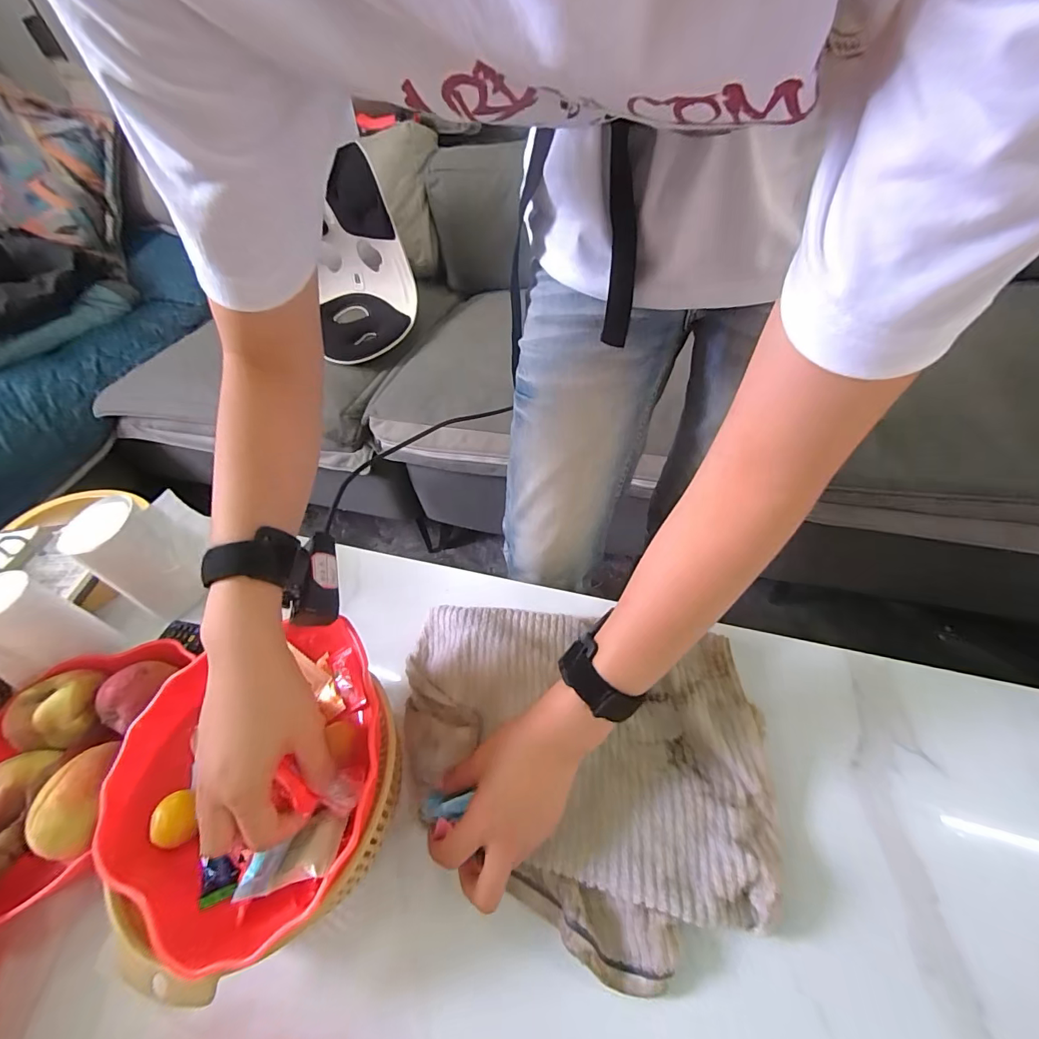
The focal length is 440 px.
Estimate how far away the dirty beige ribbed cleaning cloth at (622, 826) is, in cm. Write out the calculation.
Edges: (586, 618), (588, 969)
Real size ~ 29.0 cm
Apparent size = sqrt((588 - 586)**2 + (969 - 618)**2) = 351 px
Depth = focal length * real size / apparent size = 440 * 29.0 / 351 = 36.4 cm
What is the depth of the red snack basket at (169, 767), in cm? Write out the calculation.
Edges: (200, 655), (200, 978)
Real size ~ 23.2 cm
Apparent size = 978 - 655 = 323 px
Depth = focal length * real size / apparent size = 440 * 23.2 / 323 = 31.6 cm
